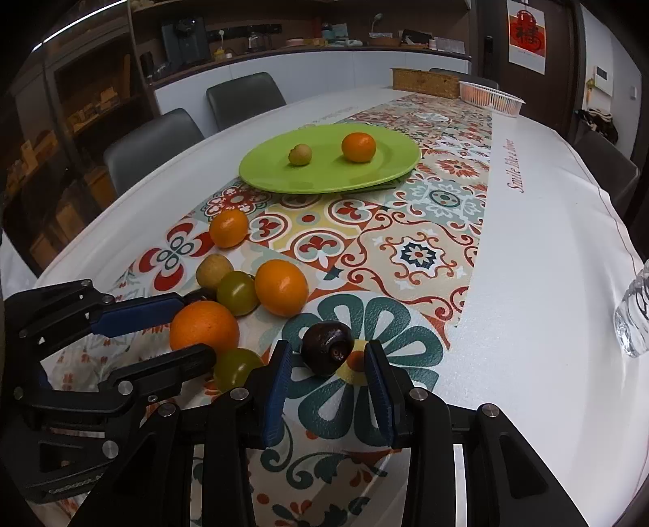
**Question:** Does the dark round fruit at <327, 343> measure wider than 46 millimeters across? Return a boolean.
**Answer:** false

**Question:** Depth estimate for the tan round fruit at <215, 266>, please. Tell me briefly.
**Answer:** The camera is 154 millimeters from the tan round fruit at <215, 266>.

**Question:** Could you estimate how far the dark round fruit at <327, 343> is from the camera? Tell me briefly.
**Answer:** About 113 millimeters.

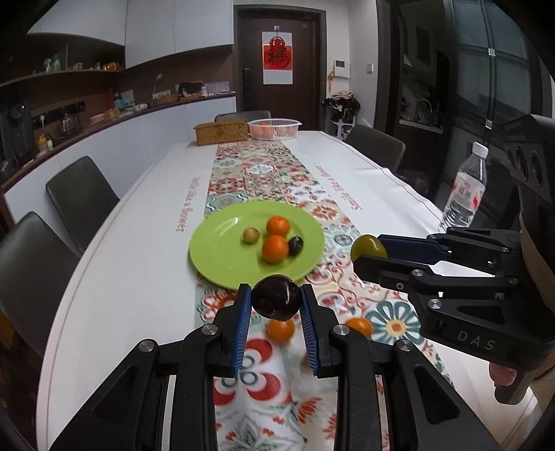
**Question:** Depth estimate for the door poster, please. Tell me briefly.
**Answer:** The camera is 1681 millimeters from the door poster.

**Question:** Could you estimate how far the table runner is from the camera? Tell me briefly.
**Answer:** About 163 millimeters.

